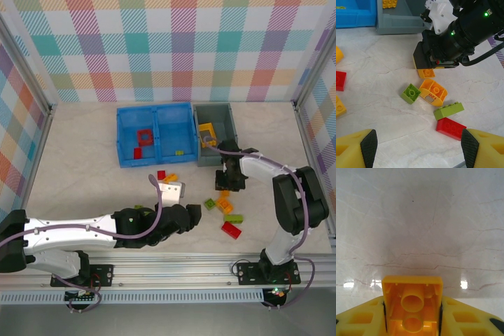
Measure how far the spot at (392, 223) and the orange-yellow lego @ (412, 299) are from each other.
(1) 0.092 m
(2) 0.182 m
(3) 0.047 m
(3)

What's the camera depth reading for the orange-yellow lego @ (412, 299)?
(1) 0.134 m
(2) 0.078 m
(2)

How far away from the viewer does the spot at (392, 223) sit?
(1) 0.085 m
(2) 0.122 m
(1)

Please tell me the depth of the spot at (416, 321) as seen from the camera.
(1) 0.080 m
(2) 0.047 m
(1)

So is the spot at (384, 275) further from the camera than 0.2 m, would you say?
(1) Yes
(2) No
(2)

I want to know how far the spot at (396, 191) is from the camera.
(1) 0.159 m
(2) 0.079 m
(3) 0.649 m
(4) 0.321 m
(2)

Judge whether the spot at (452, 312) lies more than 0.13 m away from the camera.
(1) Yes
(2) No
(2)

From where this photo was taken, how far away is the spot at (402, 222)?
(1) 0.438 m
(2) 0.085 m
(3) 0.146 m
(4) 0.253 m
(2)

